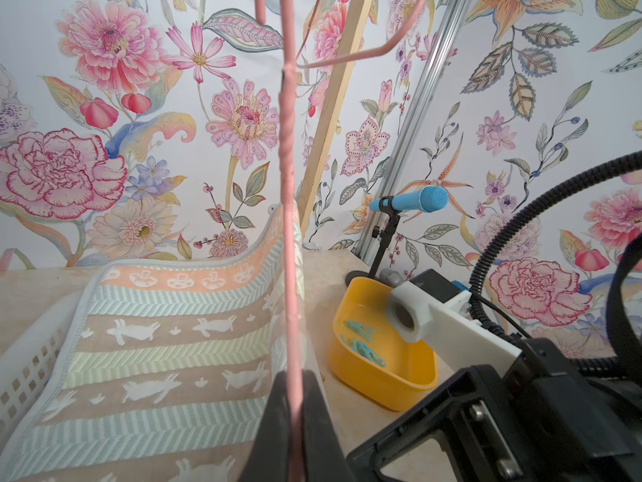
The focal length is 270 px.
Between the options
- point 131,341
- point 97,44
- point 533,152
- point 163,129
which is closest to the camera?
point 131,341

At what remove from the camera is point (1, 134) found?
1.018 feet

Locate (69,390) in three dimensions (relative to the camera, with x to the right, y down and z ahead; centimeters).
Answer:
(-20.3, 11.2, 20.1)

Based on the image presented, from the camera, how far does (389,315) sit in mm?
212

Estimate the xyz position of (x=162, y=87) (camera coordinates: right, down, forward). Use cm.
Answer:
(-25.1, -22.6, 39.9)

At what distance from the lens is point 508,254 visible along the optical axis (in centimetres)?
65.8

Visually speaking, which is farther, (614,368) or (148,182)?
(148,182)

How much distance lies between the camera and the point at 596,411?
113 millimetres

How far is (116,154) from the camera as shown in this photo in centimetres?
39.7

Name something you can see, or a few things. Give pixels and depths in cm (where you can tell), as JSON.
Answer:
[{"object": "yellow tray", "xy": [374, 384], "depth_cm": 39.9}, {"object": "pink hanger", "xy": [287, 167]}, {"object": "striped towel", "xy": [173, 333], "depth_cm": 26.6}]

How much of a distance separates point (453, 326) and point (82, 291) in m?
0.339

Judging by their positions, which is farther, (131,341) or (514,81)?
(514,81)

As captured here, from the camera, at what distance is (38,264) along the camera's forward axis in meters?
0.394

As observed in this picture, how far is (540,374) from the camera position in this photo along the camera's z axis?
12.6 centimetres

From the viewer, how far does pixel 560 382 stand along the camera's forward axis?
12.1 centimetres

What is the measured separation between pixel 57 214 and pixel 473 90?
35.34 inches

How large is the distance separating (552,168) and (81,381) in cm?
81.5

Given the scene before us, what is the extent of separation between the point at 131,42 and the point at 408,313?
0.479 metres
